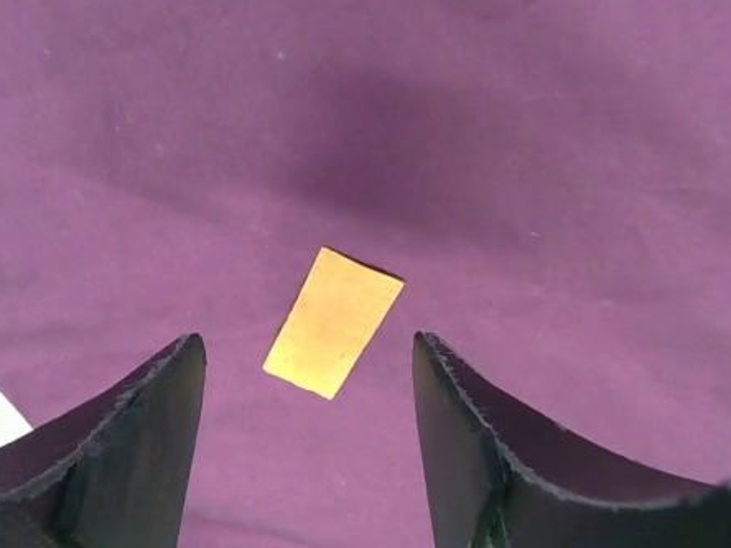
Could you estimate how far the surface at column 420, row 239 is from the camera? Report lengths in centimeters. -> 17.0 centimeters.
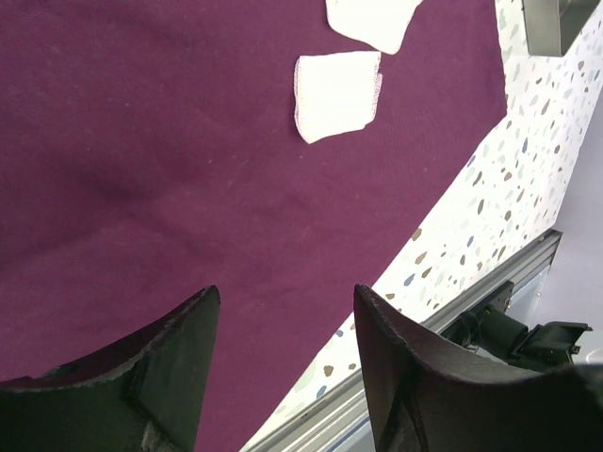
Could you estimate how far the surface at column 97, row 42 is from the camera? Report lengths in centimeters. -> 14.5 centimeters.
